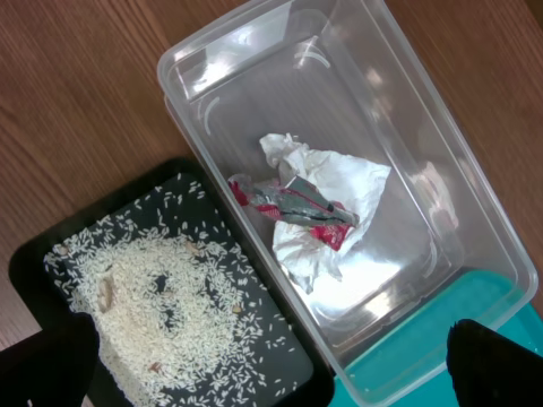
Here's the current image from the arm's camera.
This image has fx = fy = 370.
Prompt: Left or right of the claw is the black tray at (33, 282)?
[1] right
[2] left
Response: 2

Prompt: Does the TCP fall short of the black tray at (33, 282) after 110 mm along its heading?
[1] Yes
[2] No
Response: 1

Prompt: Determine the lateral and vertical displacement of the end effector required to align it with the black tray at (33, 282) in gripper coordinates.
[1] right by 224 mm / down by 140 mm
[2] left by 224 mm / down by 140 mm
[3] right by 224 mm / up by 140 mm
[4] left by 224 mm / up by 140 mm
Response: 2

